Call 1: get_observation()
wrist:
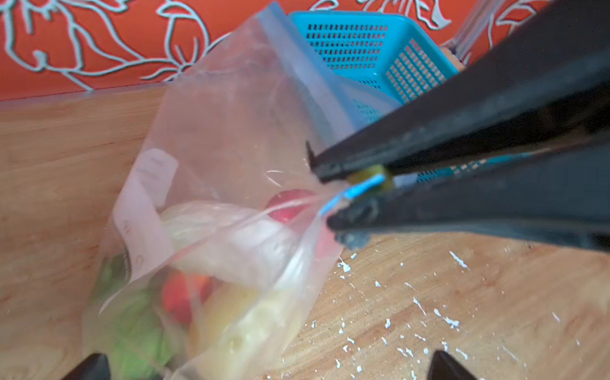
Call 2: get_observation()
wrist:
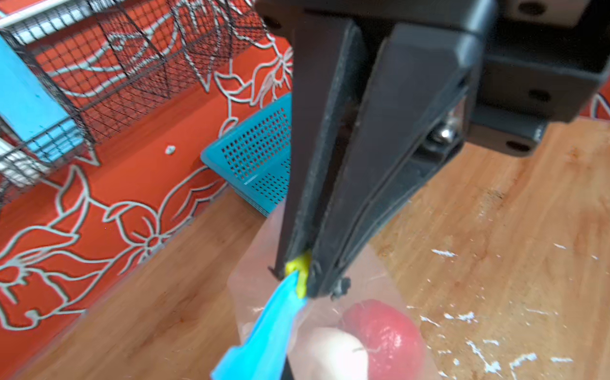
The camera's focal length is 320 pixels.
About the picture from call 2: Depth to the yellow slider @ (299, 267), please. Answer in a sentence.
The yellow slider @ (299, 267) lies at roughly 4.3 inches from the camera.
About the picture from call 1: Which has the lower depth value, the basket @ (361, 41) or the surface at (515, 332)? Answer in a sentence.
Between the basket @ (361, 41) and the surface at (515, 332), the one that comes first in depth is the surface at (515, 332).
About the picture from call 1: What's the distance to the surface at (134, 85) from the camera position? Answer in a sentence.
Relative to the camera, the surface at (134, 85) sits at a depth of 20.1 inches.
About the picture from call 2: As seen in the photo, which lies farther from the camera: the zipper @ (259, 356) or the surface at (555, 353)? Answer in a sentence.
Given the zipper @ (259, 356) and the surface at (555, 353), the farther one from the lens is the surface at (555, 353).
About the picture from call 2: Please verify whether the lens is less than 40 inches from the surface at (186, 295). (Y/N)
Y
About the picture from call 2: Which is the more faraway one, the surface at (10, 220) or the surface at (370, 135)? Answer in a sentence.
When the surface at (10, 220) and the surface at (370, 135) are compared by camera distance, the farther is the surface at (10, 220).
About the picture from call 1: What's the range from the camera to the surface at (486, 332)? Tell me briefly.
The depth at the surface at (486, 332) is 17.5 inches.
